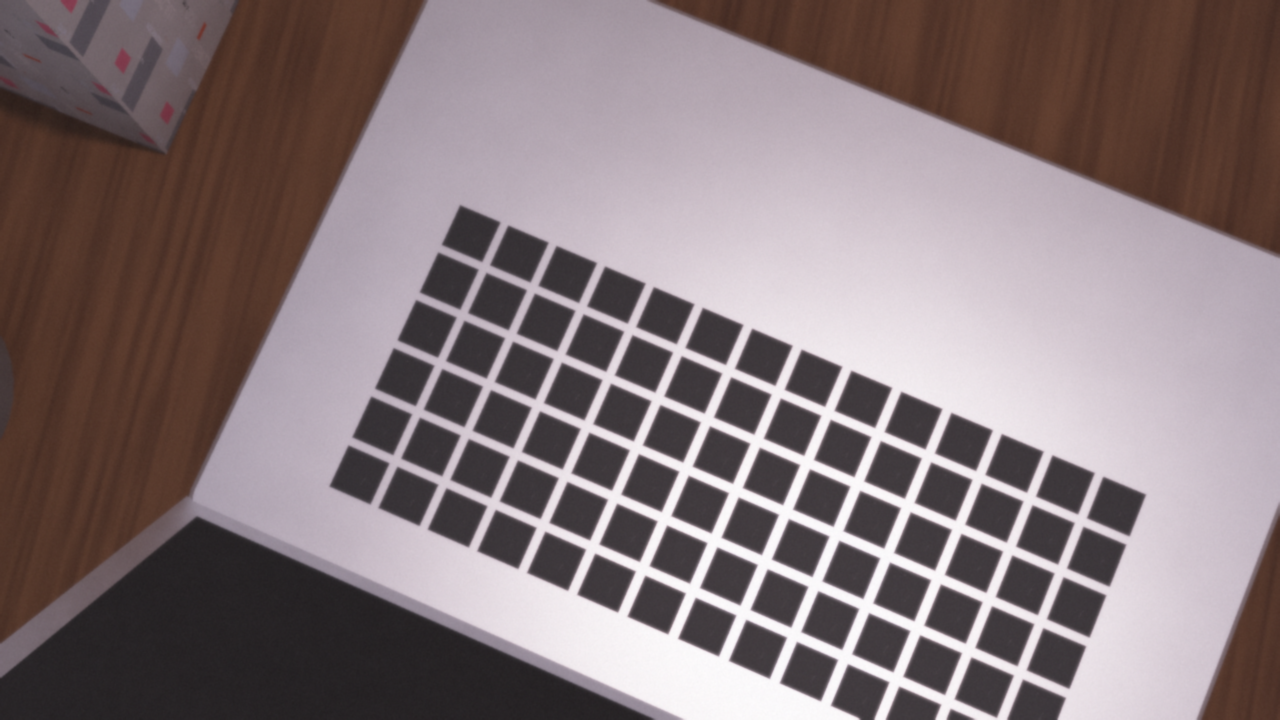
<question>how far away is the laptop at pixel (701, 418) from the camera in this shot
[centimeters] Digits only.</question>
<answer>69.0</answer>
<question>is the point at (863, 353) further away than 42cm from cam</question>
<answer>Yes</answer>
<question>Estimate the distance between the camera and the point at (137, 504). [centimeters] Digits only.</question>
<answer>70.1</answer>
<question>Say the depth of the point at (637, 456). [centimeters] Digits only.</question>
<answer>68.7</answer>
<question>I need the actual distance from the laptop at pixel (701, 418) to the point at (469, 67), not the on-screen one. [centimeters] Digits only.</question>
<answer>15.5</answer>
